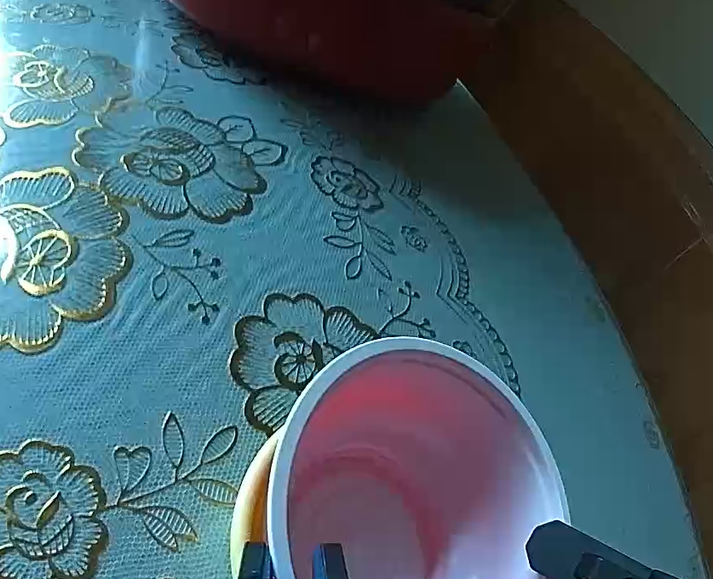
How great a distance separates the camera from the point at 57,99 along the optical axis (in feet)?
0.934

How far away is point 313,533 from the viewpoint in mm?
165

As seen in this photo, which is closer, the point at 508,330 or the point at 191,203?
the point at 191,203

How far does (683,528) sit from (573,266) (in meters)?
0.266

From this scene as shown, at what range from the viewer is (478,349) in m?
0.326

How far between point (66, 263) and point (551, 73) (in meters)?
1.452

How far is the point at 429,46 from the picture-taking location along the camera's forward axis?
0.439m

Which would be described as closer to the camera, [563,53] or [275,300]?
[275,300]

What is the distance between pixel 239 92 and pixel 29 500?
0.328 m

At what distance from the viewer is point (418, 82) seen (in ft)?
1.542

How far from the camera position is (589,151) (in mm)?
1241

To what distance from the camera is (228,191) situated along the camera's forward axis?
0.300 m

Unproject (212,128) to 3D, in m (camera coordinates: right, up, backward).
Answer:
(-0.092, 0.113, -0.334)

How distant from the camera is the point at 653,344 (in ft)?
3.529

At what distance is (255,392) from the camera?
22.4 centimetres

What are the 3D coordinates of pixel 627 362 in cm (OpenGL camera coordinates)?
(25.8, -5.4, -44.7)

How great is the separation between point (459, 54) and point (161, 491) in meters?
0.466

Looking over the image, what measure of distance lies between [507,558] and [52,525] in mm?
166

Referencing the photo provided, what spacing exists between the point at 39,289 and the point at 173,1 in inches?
13.60

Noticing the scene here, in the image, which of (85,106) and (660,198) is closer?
(85,106)

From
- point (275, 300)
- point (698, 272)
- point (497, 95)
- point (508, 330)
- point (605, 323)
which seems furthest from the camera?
point (497, 95)

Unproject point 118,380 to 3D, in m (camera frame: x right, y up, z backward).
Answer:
(-0.096, -0.034, -0.194)

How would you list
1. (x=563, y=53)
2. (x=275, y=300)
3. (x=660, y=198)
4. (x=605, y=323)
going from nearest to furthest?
(x=275, y=300) < (x=605, y=323) < (x=660, y=198) < (x=563, y=53)
